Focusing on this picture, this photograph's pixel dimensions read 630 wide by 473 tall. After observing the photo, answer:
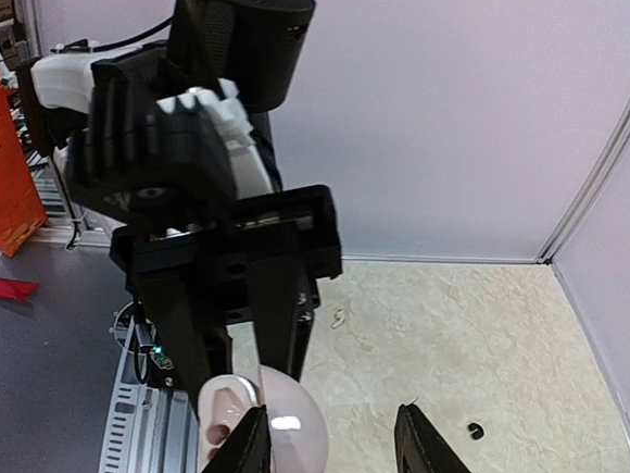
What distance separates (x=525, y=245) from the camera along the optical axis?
0.753 metres

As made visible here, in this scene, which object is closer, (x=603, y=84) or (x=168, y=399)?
(x=168, y=399)

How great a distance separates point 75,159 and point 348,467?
0.469 metres

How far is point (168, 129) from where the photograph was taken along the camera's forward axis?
0.070 m

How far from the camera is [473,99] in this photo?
0.513m

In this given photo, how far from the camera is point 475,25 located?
16.89 inches

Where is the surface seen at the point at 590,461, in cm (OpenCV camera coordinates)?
(43.9, 36.6, 40.3)

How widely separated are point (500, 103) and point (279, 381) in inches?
22.46

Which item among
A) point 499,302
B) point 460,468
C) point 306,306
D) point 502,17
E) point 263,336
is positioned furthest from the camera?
point 499,302

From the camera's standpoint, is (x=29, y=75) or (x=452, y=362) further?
(x=452, y=362)

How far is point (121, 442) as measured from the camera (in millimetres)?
385

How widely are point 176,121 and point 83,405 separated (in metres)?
0.514

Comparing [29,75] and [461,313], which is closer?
[29,75]

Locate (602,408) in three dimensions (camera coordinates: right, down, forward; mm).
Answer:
(509, 310, 472)

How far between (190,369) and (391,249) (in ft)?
2.105

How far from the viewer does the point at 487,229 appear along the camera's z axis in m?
0.713

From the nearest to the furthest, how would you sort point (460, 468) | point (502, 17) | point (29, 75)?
point (460, 468) → point (29, 75) → point (502, 17)

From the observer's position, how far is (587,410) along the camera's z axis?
0.472 m

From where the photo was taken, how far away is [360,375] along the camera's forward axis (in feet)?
1.665

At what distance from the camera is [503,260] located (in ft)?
2.453

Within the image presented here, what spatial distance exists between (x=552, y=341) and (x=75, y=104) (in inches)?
31.42

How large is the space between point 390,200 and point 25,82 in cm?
58.2

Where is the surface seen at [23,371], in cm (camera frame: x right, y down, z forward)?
(-44.2, 20.3, 41.5)
